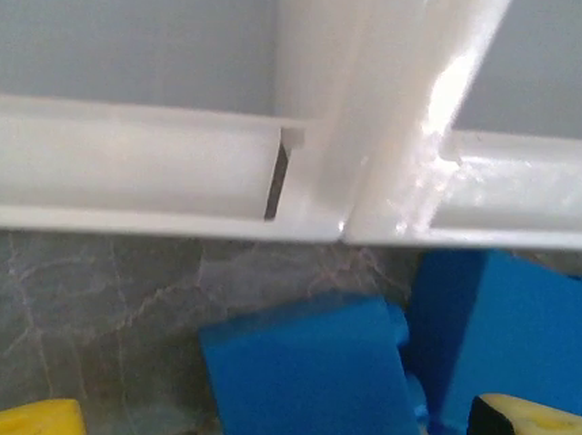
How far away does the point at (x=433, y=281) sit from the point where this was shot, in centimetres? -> approx. 13.5 cm
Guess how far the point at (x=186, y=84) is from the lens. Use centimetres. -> approx. 13.5 cm
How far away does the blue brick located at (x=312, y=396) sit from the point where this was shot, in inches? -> approx. 4.2 in
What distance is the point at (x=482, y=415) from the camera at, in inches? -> approx. 3.4 in
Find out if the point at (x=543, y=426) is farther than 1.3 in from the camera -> yep
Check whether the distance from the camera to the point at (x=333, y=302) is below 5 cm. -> nope
